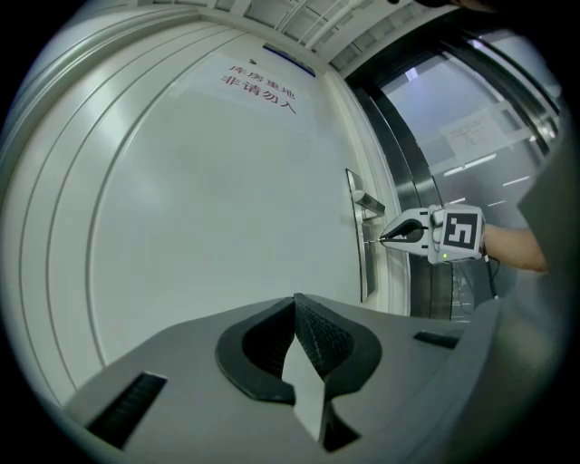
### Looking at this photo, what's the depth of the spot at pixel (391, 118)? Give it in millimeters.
615 mm

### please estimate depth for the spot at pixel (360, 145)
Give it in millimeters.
394 mm

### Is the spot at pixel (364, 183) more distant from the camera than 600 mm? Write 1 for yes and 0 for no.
0

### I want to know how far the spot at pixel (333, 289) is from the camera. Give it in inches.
8.8 in

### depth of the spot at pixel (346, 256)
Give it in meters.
0.263 m

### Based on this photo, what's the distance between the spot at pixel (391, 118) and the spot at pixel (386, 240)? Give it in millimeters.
938 mm

